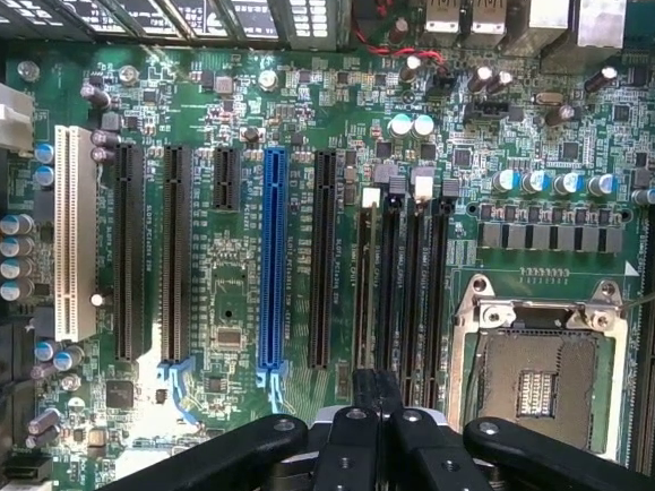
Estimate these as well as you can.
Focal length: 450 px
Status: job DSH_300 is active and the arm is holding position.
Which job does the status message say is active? DSH_300
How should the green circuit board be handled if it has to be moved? Hold it by its edges and avoid touching the contacts or pressing on the small parts.
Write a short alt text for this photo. Black gripper over a green circuit board
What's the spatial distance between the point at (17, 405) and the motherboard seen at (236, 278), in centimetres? 10.2
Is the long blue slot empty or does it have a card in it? The long blue slot is empty, with no card plugged into it.
